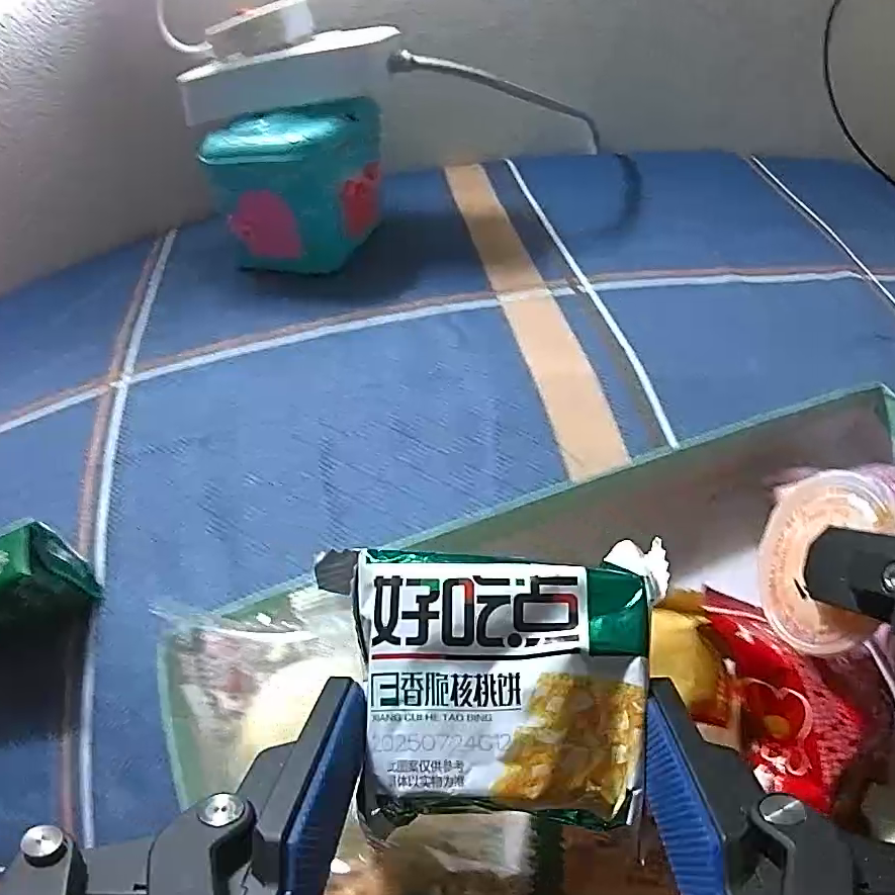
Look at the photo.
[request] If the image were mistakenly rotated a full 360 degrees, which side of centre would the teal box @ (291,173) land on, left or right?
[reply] Left.
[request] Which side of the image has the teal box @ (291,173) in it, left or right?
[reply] Left.
